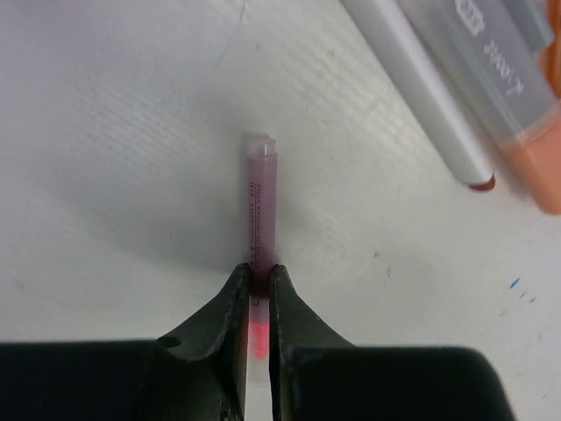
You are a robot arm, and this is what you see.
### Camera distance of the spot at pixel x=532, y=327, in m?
0.186 m.

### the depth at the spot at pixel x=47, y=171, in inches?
4.9 in.

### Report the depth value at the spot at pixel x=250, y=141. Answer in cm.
12.7 cm.

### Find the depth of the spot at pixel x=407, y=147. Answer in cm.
13.4 cm.

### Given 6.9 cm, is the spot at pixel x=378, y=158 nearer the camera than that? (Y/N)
N.

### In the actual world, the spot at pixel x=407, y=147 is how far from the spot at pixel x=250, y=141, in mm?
61 mm.

